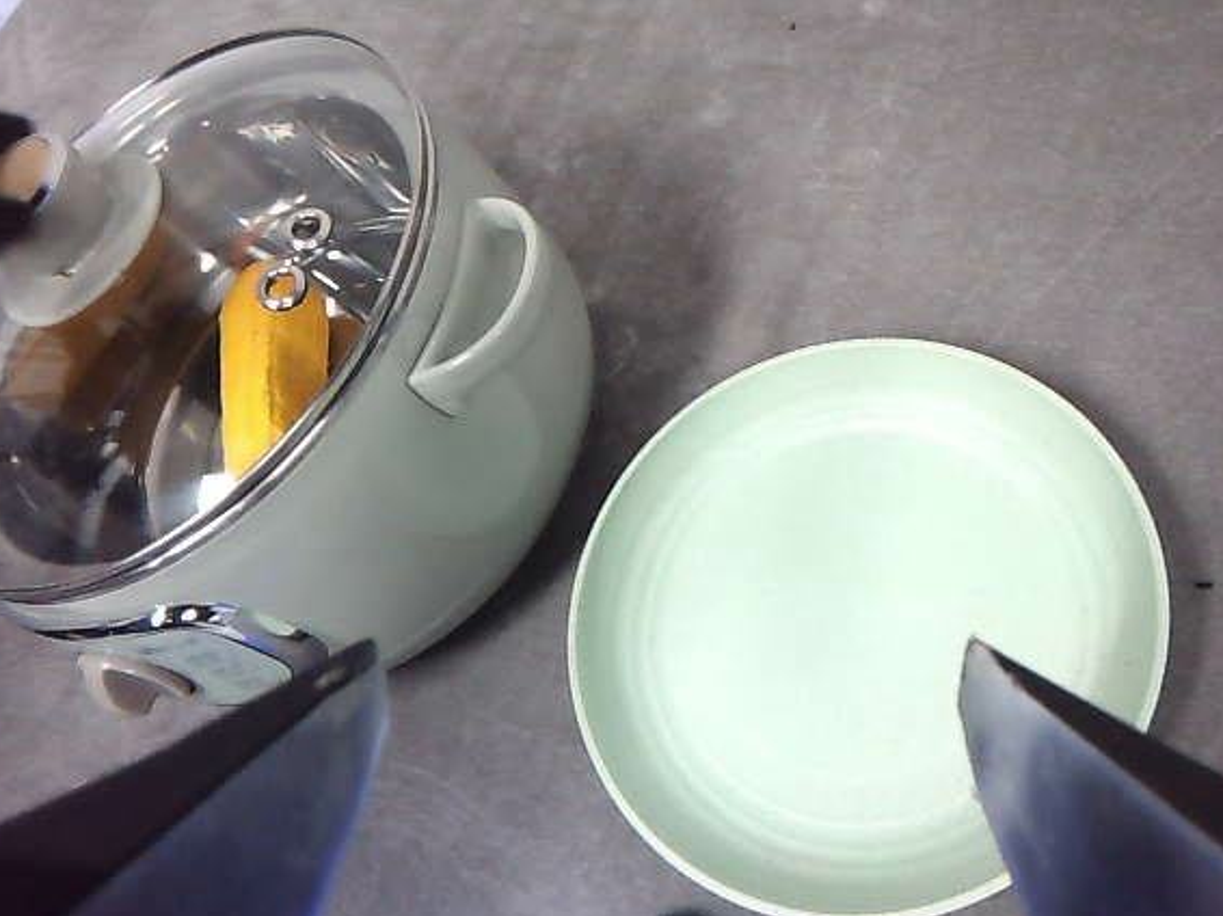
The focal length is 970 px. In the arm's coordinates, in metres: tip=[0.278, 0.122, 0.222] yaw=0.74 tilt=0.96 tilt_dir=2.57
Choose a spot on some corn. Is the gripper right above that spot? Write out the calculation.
Corn: at (271, 357)
Going straight down, the gripper lands at: (895, 886)
Offset right in the picture ≈ -0.205 m
Offset up in the picture ≈ 0.187 m
Picture right, in the arm's axes = (cos(yaw), sin(yaw)) = (cos(0.74), sin(0.74)) = (0.738, 0.674)
Picture up, in the arm's axes = (-sin(yaw), cos(yaw)) = (-0.674, 0.738)
Move = offset right × picture right + offset up × picture up = -0.205 × (0.738, 0.674) + 0.187 × (-0.674, 0.738) = (-0.277, 0.000) m
Goal = tip + move = (0.278, 0.122) + (-0.277, 0.000) = (0.001, 0.122) m
Distance to move = √((-0.277)² + 0.000²) = 0.277 m
Lined up (within 0.02 m)? 0.277 ≥ 0.02, so no
